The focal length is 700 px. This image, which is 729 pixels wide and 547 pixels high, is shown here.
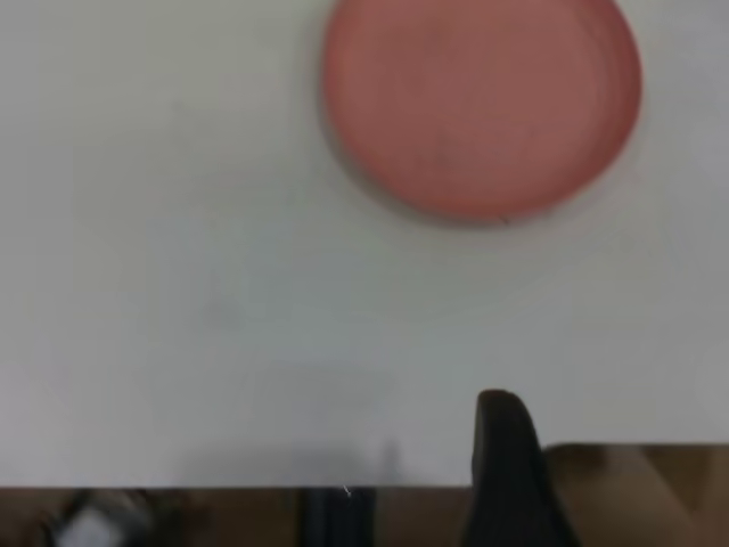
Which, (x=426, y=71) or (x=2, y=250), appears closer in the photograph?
(x=2, y=250)

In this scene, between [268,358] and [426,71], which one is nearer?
[268,358]

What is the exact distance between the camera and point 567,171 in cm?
43.3

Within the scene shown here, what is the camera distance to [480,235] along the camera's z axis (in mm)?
428

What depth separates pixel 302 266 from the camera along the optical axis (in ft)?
1.367

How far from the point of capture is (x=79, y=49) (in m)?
0.441

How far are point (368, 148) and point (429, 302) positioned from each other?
0.334 ft

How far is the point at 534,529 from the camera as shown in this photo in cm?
8.3

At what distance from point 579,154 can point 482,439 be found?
14.28 inches

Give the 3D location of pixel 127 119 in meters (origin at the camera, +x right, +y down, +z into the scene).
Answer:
(-0.151, -0.100, 0.432)

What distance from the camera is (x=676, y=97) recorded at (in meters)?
0.458

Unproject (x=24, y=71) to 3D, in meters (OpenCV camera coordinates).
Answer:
(-0.215, -0.130, 0.435)

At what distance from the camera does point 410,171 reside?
42.7 cm

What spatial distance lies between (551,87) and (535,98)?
0.013 metres

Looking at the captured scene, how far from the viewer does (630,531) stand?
1.298ft

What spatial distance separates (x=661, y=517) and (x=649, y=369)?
0.083 metres

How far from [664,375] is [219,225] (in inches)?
10.98

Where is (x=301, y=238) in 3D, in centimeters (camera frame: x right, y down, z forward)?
(-4.3, -2.6, 42.0)

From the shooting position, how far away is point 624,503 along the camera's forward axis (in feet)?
1.307

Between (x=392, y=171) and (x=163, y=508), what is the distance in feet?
0.762

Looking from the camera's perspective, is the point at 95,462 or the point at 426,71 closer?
the point at 95,462
